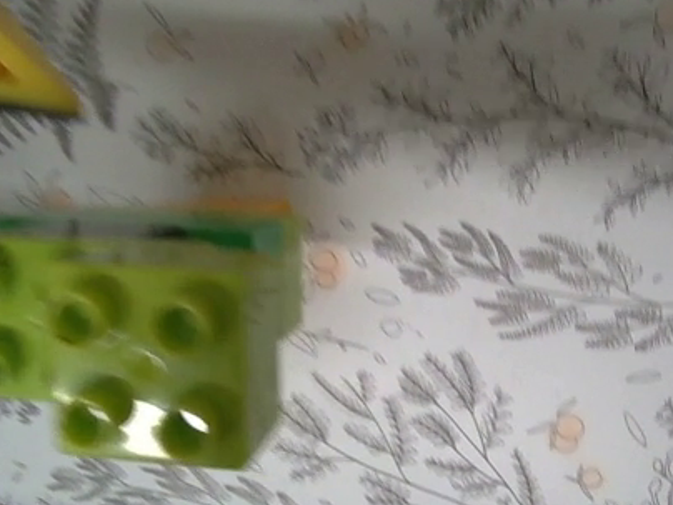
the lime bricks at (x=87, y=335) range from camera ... 4.0 inches
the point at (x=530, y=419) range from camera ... 8.4 inches
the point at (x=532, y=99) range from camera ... 7.8 inches
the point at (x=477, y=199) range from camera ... 8.2 inches
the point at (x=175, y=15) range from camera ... 8.7 inches
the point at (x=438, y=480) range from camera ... 8.8 inches
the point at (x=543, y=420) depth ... 8.4 inches
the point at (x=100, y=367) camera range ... 4.0 inches
